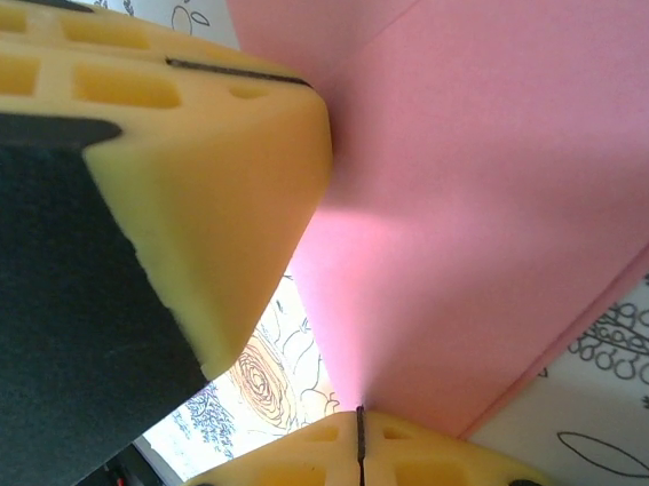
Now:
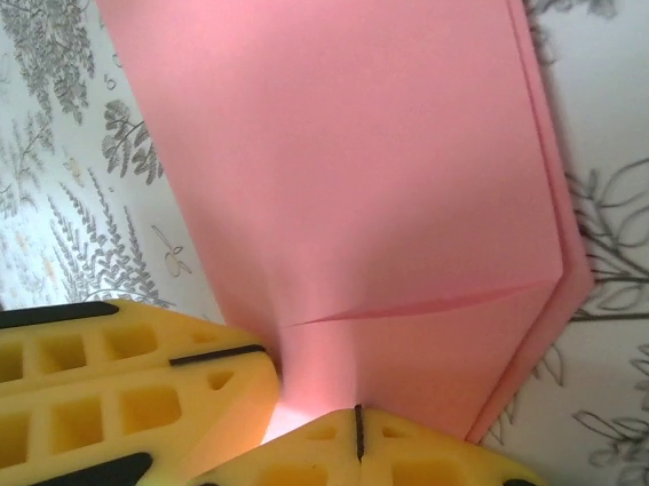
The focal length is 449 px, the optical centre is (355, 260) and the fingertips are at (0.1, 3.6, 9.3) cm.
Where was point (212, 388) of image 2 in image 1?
[235, 97]
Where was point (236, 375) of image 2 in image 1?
[272, 96]
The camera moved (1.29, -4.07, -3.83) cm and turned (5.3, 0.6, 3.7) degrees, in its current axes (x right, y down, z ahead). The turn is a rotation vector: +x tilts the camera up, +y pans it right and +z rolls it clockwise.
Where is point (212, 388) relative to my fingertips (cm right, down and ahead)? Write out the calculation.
Same point in image 1: (235, 97)
Lens distortion: small
Corrected for the turn = (235, 97) rotated by (-5.3, -0.6, -3.7) degrees = (225, 150)
Shift in y = 150 − 388 = -238 px
Pixels from centre = 150 − 260 = -110 px
Depth = (focal length × move down − pixels from centre × move ahead) ÷ shift = (449 × (-4.07) − (-110) × (-3.83)) ÷ (-238) = (-1827.43 − 421.3) ÷ (-238) = -2248.73 ÷ (-238) = 9.4 cm
Right of the camera = (x − centre x) × depth ÷ focal length = (212 − 355) × 9.4 ÷ 449 = -3.0 cm
Down from the camera = (y − centre y) × depth ÷ focal length = (388 − 260) × 9.4 ÷ 449 = 2.7 cm
Offset = (right, down, depth) − fingertips = (-3.0, 2.7, 9.4) − (0.1, 3.6, 9.3) = (-3.1, -0.9, 0.1) cm
Between the fingers? maybe
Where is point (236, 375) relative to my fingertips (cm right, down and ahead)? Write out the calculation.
Same point in image 1: (272, 96)
Lens distortion: small
Corrected for the turn = (272, 96) rotated by (-5.3, -0.6, -3.7) degrees = (261, 147)
Shift in y = 147 − 375 = -228 px
Pixels from centre = 147 − 260 = -113 px
Depth = (focal length × move down − pixels from centre × move ahead) ÷ shift = (449 × (-4.07) − (-113) × (-3.83)) ÷ (-228) = (-1827.43 − 432.79) ÷ (-228) = -2260.22 ÷ (-228) = 9.9 cm
Right of the camera = (x − centre x) × depth ÷ focal length = (236 − 355) × 9.9 ÷ 449 = -2.6 cm
Down from the camera = (y − centre y) × depth ÷ focal length = (375 − 260) × 9.9 ÷ 449 = 2.5 cm
Offset = (right, down, depth) − fingertips = (-2.6, 2.5, 9.9) − (0.1, 3.6, 9.3) = (-2.7, -1.1, 0.6) cm
Between the fingers? maybe
